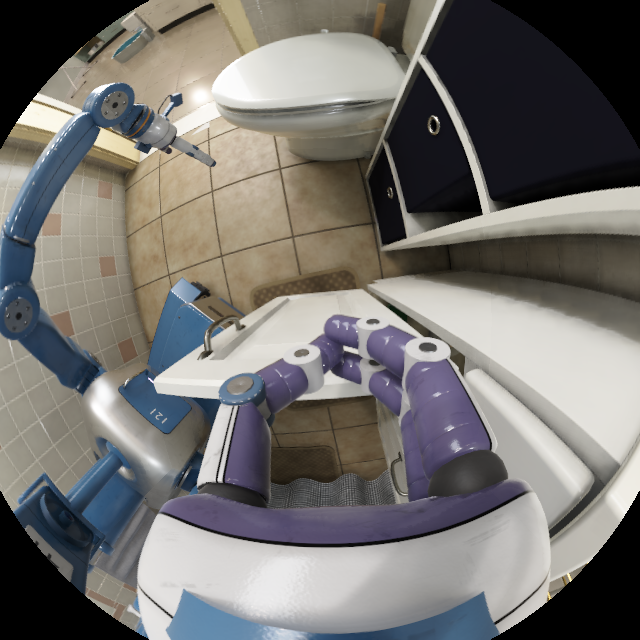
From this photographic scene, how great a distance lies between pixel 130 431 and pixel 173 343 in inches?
15.15

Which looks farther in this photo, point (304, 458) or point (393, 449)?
point (304, 458)

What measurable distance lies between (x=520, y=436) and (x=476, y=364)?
83mm

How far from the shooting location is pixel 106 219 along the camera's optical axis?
62.7cm

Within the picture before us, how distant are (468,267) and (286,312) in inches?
25.70

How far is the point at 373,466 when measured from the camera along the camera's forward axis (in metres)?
1.041

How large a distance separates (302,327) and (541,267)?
550 millimetres

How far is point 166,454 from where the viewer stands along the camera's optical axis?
0.296 meters

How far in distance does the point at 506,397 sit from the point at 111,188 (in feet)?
4.969

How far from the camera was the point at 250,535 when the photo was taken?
2.1cm

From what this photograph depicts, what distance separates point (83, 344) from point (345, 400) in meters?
1.185

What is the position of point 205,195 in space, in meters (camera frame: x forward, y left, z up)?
(0.736, 0.488, 0.530)

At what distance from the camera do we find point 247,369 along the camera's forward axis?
0.612ft

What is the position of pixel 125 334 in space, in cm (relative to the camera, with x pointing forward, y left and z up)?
(76.8, 95.2, -7.1)

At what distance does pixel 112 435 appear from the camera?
0.807 ft

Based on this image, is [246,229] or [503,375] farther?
[246,229]

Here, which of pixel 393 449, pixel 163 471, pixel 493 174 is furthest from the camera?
pixel 393 449

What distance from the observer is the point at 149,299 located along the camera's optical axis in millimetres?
861

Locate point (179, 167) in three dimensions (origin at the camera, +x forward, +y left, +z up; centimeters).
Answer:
(69.8, 66.0, 71.7)

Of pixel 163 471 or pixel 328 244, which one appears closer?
pixel 163 471

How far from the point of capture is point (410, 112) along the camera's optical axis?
24.5cm

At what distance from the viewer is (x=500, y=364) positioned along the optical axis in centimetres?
11.4

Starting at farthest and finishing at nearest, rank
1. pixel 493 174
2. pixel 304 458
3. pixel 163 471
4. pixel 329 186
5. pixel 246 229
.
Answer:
1. pixel 304 458
2. pixel 246 229
3. pixel 329 186
4. pixel 163 471
5. pixel 493 174
